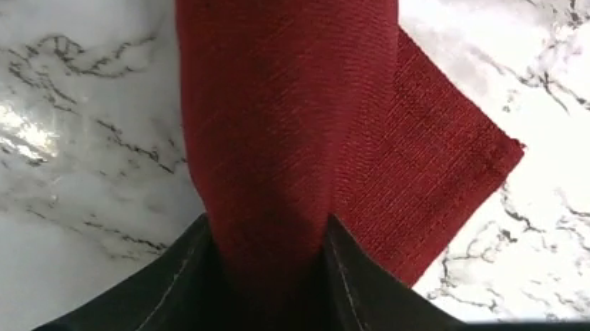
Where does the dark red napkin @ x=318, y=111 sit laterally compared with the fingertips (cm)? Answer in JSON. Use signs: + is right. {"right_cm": 1.1}
